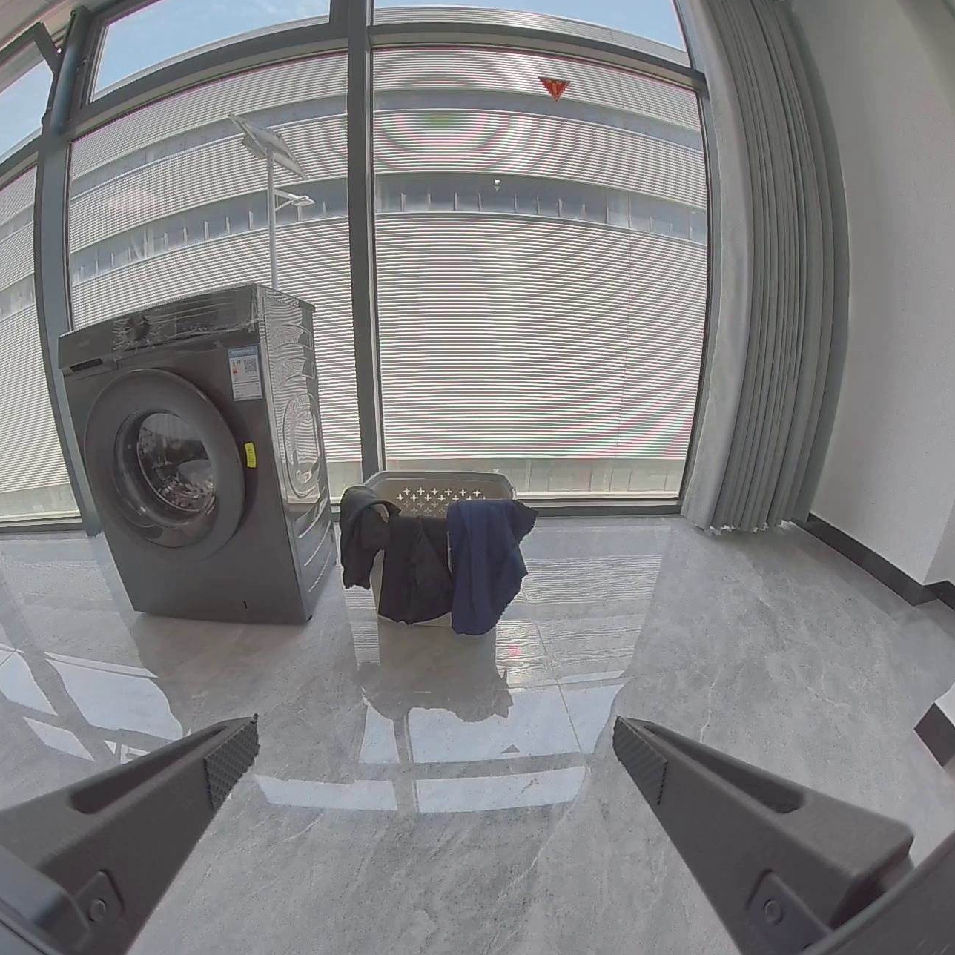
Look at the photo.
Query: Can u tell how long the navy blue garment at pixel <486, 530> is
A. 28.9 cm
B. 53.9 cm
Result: A
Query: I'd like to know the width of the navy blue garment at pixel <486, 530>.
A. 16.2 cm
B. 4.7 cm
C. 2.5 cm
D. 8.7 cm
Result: A
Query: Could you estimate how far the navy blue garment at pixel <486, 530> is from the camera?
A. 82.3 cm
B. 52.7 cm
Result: A
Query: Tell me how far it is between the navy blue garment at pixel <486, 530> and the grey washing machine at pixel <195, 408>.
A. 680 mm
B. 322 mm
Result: A
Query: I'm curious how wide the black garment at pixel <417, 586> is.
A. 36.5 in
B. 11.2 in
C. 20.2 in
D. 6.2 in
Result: D
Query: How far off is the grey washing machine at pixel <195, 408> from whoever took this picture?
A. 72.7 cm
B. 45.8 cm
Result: A
